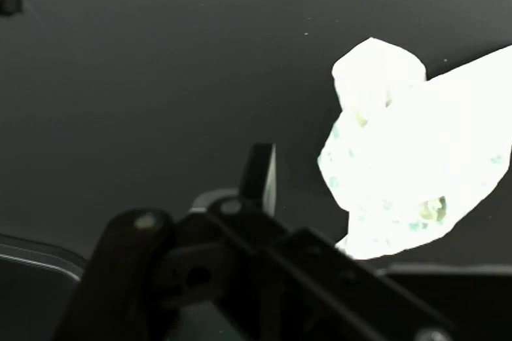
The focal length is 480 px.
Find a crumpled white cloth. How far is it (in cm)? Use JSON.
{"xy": [451, 133], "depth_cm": 38.9}
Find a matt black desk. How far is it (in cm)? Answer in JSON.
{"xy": [157, 67], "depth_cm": 43.7}
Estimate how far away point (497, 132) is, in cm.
38.8
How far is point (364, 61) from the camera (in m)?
0.41
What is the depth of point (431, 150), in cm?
39.0
